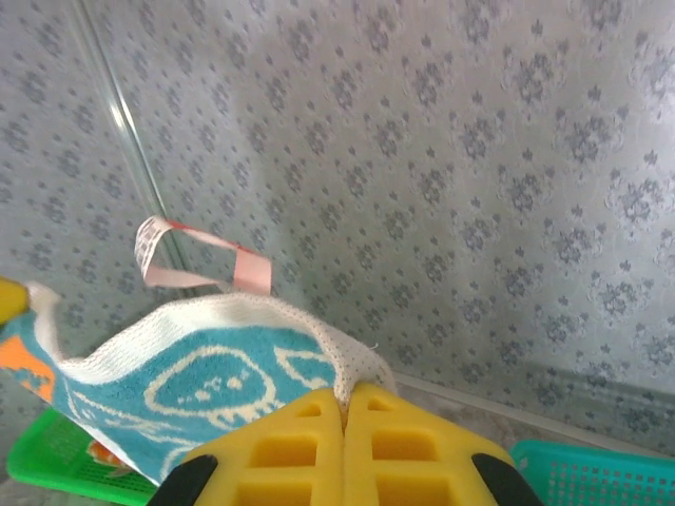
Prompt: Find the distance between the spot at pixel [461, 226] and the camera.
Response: 55.9 centimetres

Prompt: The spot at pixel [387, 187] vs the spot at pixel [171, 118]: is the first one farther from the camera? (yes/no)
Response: No

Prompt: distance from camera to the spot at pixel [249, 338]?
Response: 12.5 centimetres

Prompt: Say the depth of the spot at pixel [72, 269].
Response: 76.1 centimetres

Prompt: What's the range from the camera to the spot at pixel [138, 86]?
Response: 74.8 centimetres

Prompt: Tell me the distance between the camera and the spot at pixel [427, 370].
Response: 73.1 centimetres

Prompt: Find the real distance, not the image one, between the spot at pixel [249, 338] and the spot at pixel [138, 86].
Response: 78.2 centimetres

